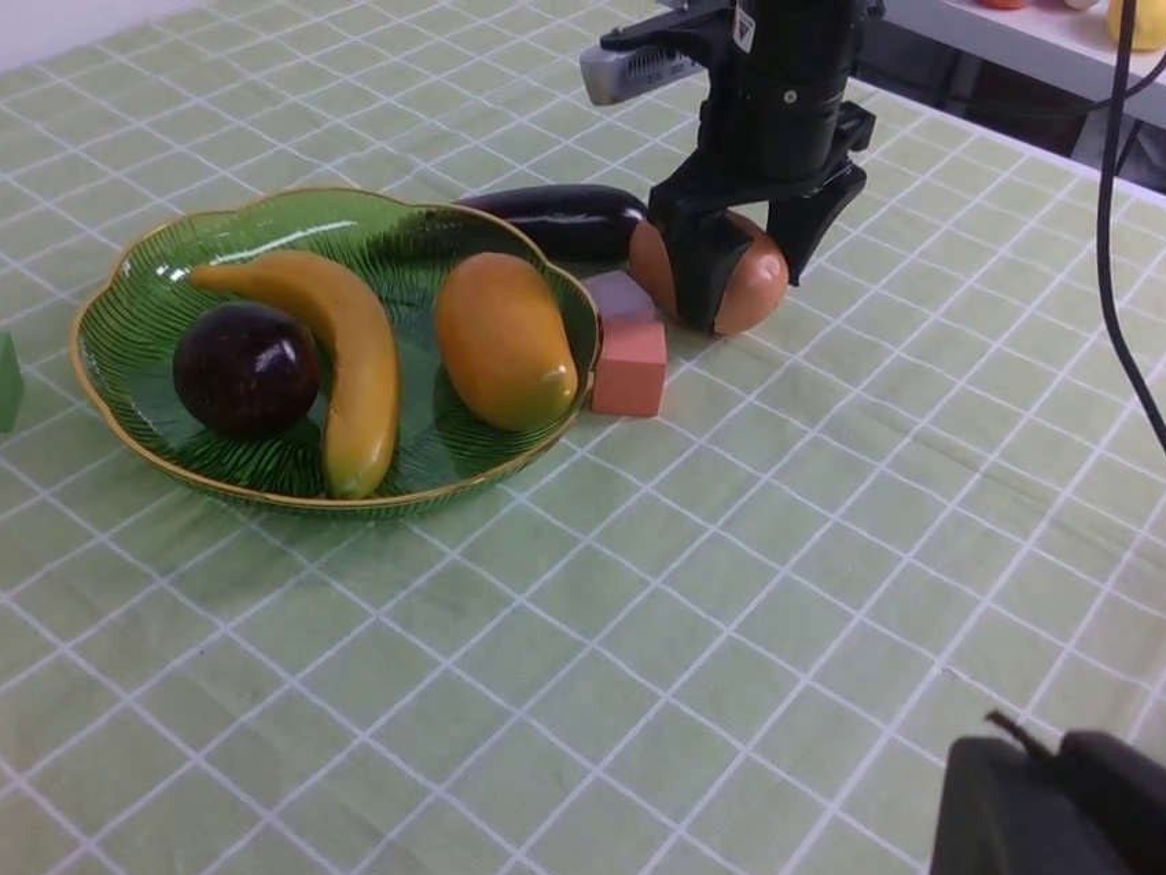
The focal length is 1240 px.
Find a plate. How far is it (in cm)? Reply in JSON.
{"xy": [392, 238], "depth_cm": 69.9}
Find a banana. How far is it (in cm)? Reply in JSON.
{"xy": [301, 283], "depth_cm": 61.8}
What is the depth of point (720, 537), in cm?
60.7
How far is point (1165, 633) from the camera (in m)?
0.586
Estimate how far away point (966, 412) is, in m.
0.700
